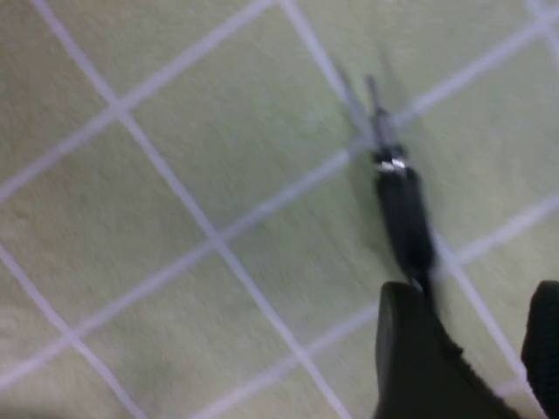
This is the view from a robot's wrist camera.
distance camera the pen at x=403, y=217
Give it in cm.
13.1 cm
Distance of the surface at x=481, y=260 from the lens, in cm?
13.7 cm
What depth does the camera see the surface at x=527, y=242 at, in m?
0.136 m
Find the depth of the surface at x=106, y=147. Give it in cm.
13.4 cm
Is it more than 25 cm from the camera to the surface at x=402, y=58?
No
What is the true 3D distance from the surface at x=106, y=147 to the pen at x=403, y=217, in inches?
3.0 in
